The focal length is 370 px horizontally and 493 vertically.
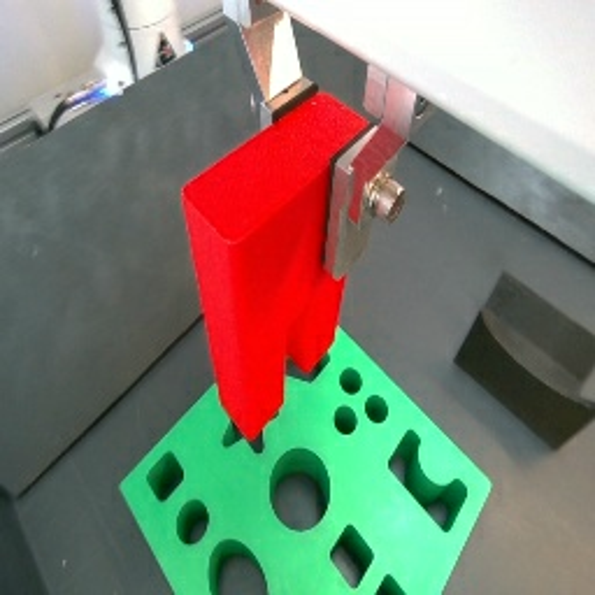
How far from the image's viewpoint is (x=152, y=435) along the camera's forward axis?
38.4 centimetres

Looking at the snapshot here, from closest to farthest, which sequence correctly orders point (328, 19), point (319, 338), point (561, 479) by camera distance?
point (328, 19), point (319, 338), point (561, 479)

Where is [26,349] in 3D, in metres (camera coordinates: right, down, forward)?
(-0.231, 0.033, 0.315)

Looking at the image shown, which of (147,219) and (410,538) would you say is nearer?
(410,538)

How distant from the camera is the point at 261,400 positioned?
0.168 metres

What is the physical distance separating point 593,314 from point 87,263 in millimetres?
585

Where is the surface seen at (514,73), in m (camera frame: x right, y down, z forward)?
(0.039, -0.030, 0.062)

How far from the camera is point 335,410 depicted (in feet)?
1.133

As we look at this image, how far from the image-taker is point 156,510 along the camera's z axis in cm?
30.2

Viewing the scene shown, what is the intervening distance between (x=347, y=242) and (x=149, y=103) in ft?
0.950

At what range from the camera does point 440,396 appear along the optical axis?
0.405m

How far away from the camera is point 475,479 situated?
0.315 meters

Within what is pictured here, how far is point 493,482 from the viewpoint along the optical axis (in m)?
0.361

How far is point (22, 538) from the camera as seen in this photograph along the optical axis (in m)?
0.334

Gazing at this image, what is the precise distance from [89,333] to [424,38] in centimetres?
36.5

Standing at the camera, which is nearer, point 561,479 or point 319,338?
point 319,338

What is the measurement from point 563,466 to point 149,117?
49.1 cm

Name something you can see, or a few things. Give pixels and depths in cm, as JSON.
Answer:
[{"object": "green board", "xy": [352, 517], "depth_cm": 30.1}]
